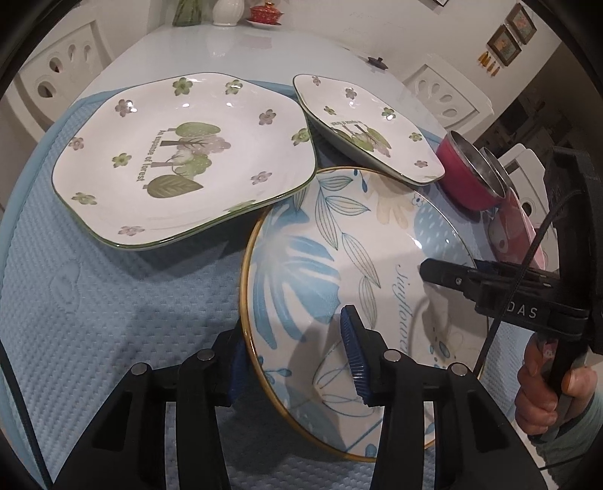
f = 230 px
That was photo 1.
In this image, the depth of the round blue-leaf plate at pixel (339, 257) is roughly 14.9 centimetres.
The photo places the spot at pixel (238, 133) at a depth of 16.8 centimetres.
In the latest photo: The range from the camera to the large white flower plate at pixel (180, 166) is 13.8 centimetres.
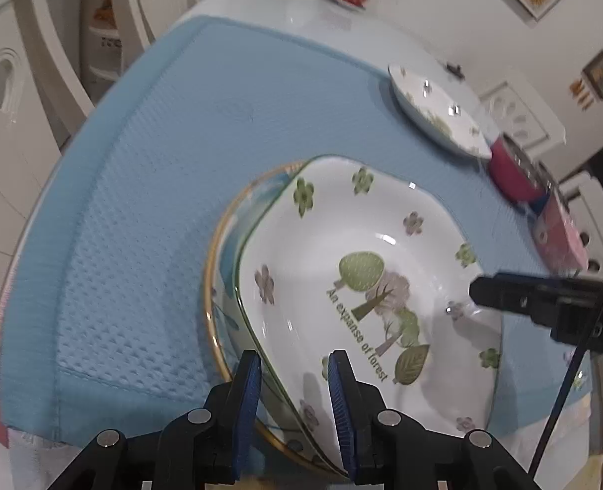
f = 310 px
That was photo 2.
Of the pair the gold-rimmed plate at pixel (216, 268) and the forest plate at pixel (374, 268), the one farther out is the forest plate.
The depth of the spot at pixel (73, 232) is 13.2 centimetres.
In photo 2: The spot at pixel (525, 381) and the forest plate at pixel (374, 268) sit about 22.3 centimetres from each other.
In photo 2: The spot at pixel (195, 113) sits 21.3 centimetres from the camera.
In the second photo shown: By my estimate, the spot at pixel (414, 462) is 5.3 centimetres from the camera.
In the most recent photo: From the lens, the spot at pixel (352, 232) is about 18.8 centimetres away.
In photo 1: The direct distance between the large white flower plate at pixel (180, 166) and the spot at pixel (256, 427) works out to 16.7 centimetres.
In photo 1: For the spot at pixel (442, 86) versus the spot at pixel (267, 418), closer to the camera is the spot at pixel (267, 418).
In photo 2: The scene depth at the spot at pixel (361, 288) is 17.6 centimetres.
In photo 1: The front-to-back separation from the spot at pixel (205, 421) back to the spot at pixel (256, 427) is 4.4 centimetres.
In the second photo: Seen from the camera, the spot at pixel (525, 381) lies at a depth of 22.6 centimetres.
